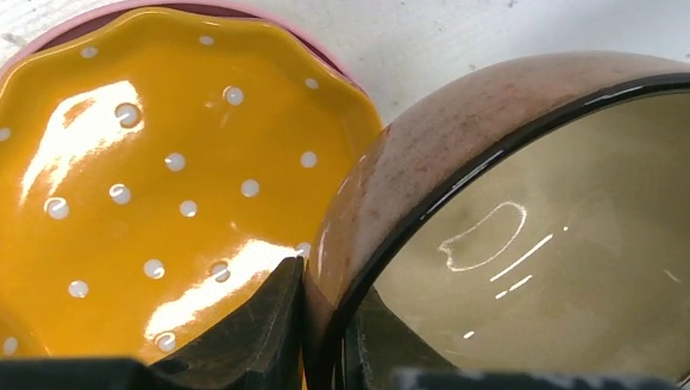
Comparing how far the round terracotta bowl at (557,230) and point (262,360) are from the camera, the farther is the round terracotta bowl at (557,230).
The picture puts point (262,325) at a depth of nine centimetres.
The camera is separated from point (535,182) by sixteen centimetres.
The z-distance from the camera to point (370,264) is nine centimetres.
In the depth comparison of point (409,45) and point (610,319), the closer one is point (610,319).
